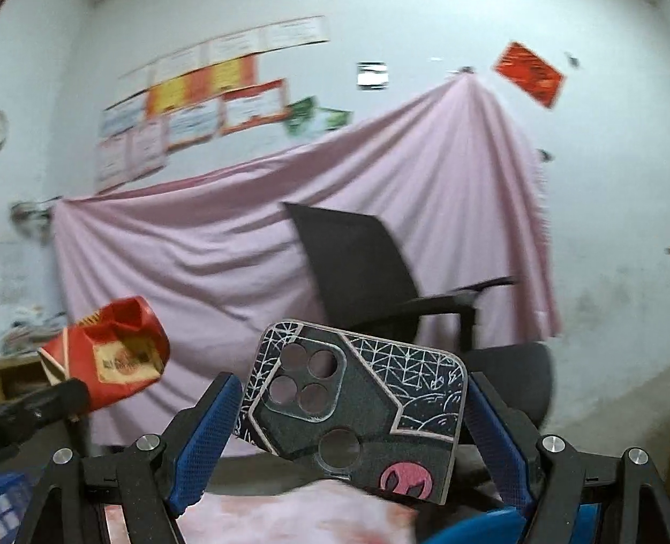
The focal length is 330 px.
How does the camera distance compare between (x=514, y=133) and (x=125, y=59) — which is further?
(x=125, y=59)

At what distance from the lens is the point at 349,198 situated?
1.10 metres

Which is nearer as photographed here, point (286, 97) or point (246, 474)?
point (246, 474)

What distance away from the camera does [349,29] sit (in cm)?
121.1

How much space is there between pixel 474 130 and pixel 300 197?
71.6 centimetres

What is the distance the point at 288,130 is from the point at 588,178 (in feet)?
4.31

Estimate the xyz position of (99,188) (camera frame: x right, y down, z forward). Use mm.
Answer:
(-1069, -392, 1185)

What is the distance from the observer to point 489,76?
1.17 m

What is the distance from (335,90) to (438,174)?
53.3 centimetres

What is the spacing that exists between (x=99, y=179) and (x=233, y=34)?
92.5cm

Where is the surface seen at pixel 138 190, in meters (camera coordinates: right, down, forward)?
(-0.776, -0.330, 1.111)

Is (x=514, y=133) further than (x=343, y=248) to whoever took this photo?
Yes

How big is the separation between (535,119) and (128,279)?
1.80 metres

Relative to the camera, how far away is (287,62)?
3.943 ft

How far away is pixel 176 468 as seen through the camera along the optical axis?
63mm

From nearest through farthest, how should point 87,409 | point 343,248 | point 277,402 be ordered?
point 277,402 → point 87,409 → point 343,248

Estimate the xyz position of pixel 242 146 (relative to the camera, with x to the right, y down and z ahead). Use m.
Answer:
(-0.357, -0.484, 1.170)

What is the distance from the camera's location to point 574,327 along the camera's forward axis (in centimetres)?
106.6

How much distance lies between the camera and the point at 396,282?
0.91 meters

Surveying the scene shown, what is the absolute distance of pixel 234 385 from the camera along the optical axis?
104 mm

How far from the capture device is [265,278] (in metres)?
1.07

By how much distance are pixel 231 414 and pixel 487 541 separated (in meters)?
0.38

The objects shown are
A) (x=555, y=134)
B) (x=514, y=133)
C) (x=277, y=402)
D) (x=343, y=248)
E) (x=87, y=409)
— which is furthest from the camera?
(x=555, y=134)
